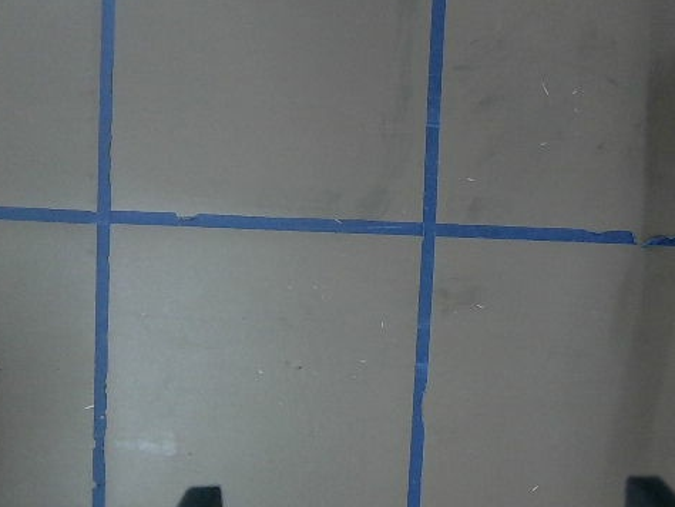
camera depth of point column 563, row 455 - 494 mm
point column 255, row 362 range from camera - 504 mm
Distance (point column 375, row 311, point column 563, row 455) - 181 mm
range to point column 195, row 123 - 492 mm
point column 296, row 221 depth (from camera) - 493 mm
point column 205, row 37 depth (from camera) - 487 mm
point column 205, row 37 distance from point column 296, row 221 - 148 mm
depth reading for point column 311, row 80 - 484 mm
